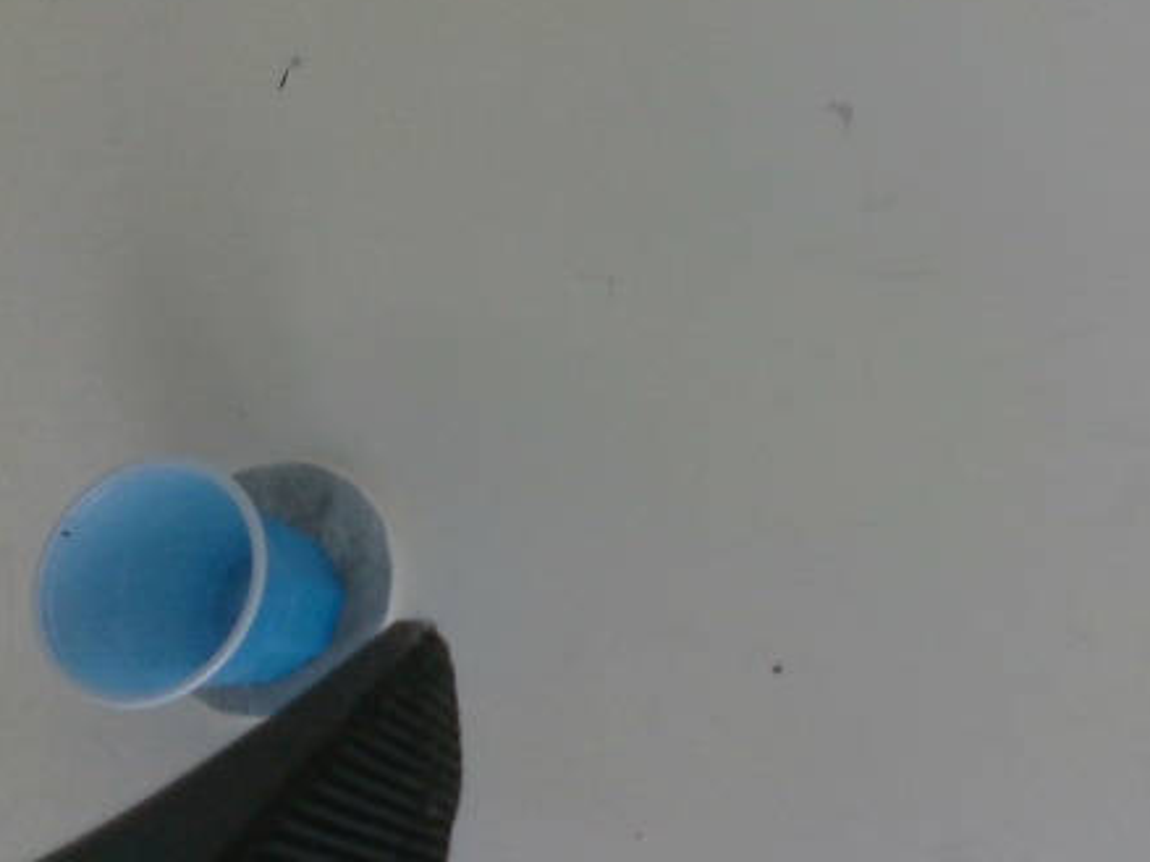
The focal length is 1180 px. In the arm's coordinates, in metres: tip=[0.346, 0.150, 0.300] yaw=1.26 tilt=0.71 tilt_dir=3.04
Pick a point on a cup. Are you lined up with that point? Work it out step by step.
Cup: at (163, 582)
Spot straight below the gripper: (927, 776)
Error right in the image ~ -0.241 m
Error up in the image ~ 0.058 m
Image right, in the arm's axes = (cos(yaw), sin(yaw)) = (cos(1.26), sin(1.26)) = (0.306, 0.952)
Image up, in the arm's axes = (-sin(yaw), cos(yaw)) = (-0.952, 0.306)
Move = error right * image right + error up * image up = -0.241 * (0.306, 0.952) + 0.058 * (-0.952, 0.306) = (-0.129, -0.212) m
Target = tip + move = (0.346, 0.150) + (-0.129, -0.212) = (0.217, -0.062) m
Distance to move = sqrt((-0.129)**2 + (-0.212)**2) = 0.248 m
Lined up (within 0.02 m)? 0.248 >= 0.02, so no
